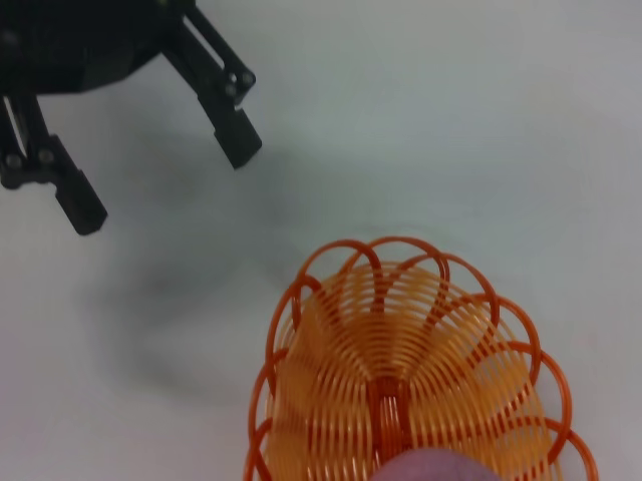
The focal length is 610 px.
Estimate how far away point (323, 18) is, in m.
0.396
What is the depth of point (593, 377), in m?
0.287
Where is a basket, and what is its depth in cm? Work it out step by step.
Pixel: (393, 361)
Endpoints: (266, 359), (552, 359)
Size in the image = 552 - 266 = 286 px
Real size ~ 11.4 cm
Distance = focal length * real size / size in the image = 610 * 11.4 / 286 = 24.3 cm
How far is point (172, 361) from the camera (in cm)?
26.3
